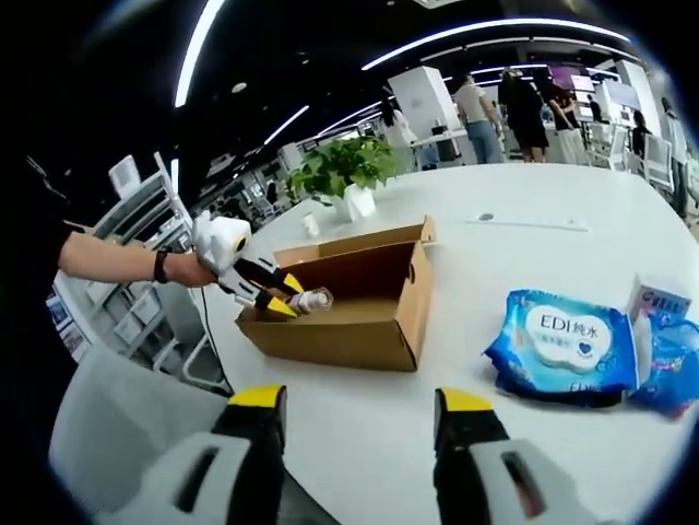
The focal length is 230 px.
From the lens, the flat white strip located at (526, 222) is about 387 mm away.
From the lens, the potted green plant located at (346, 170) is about 658 mm away.
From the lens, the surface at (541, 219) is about 372 mm away.
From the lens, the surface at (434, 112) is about 4008 mm away.
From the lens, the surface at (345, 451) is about 198 mm away.
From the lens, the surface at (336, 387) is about 277 mm away.
